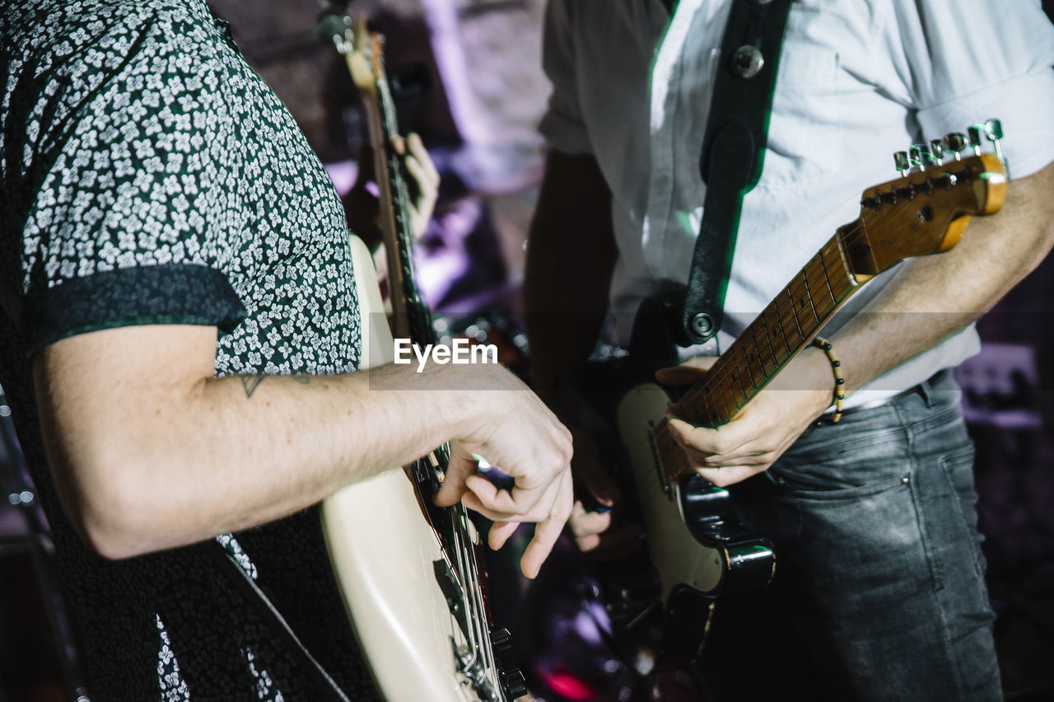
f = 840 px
For this photo, is the electric guitar at [772, 343] or the shirt sleeve at [131, 188] closer to the camera? -> shirt sleeve
Quick one: depth of the beaded bracelet at [837, 373] (cm)? Leave out the unit. -> 82.5
